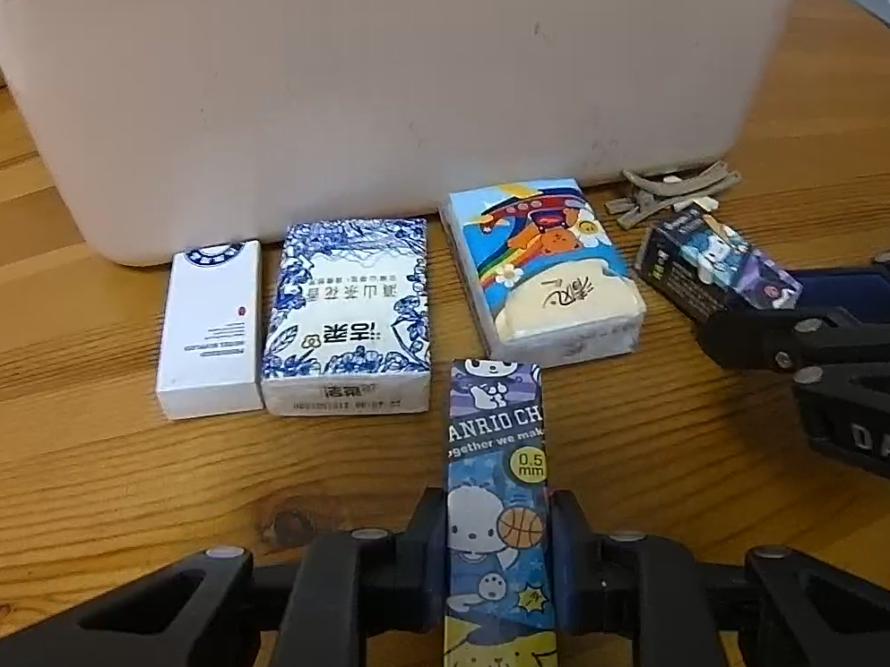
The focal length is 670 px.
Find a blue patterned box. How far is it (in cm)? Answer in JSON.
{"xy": [347, 345], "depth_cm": 18.1}
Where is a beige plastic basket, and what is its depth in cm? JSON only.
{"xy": [257, 38], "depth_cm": 15.4}
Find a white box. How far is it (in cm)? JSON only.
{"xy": [208, 372], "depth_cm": 18.1}
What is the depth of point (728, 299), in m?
0.202
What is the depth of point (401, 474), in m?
0.184
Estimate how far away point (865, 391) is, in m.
0.127
